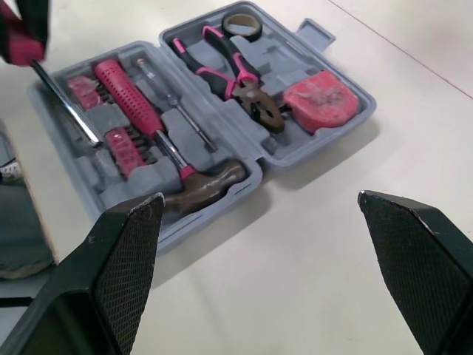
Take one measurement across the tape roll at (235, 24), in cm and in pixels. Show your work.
Actual size ≈ 4.5 cm
Opposite edges: (221, 22), (261, 30)
Apparent size = √((261 − 221)² + (30 − 22)²) = 41 px
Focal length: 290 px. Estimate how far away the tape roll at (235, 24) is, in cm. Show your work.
Depth = focal length × actual size ÷ apparent size = 290 × 4.5 ÷ 41 = 31.8 cm
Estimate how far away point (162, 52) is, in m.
0.283
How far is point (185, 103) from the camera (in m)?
0.255
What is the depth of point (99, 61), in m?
0.276
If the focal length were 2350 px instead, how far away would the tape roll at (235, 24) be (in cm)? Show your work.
Depth = focal length × actual size ÷ apparent size = 2350 × 4.5 ÷ 41 = 257.9 cm
